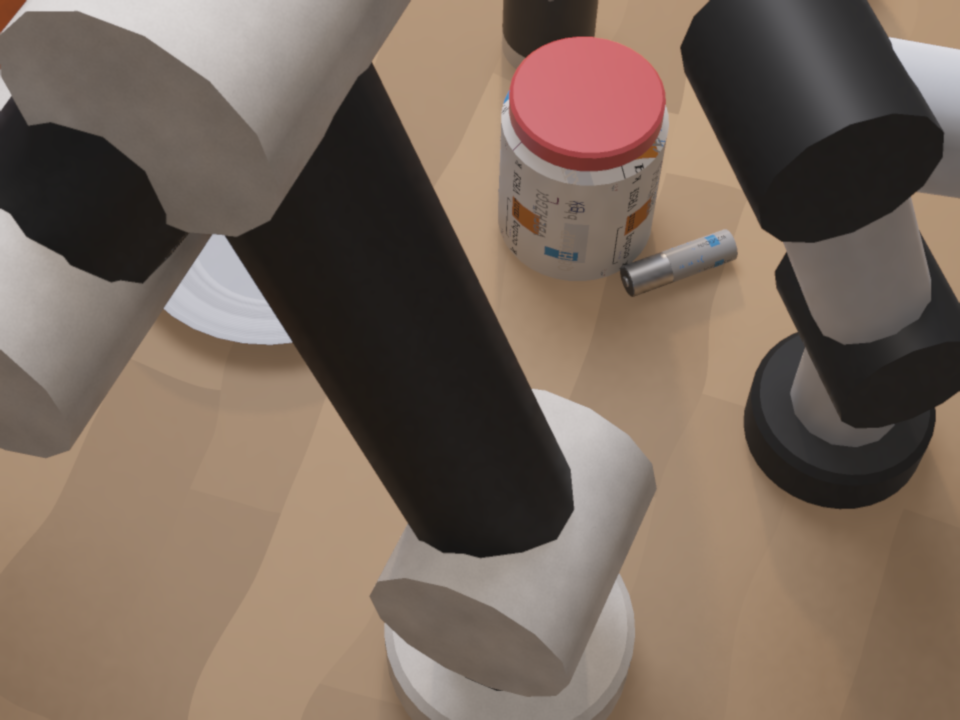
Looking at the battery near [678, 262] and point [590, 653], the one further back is the battery near [678, 262].
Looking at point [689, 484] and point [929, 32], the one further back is point [929, 32].
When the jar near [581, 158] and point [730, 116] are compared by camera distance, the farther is the jar near [581, 158].
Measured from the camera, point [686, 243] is 94.1 centimeters away.
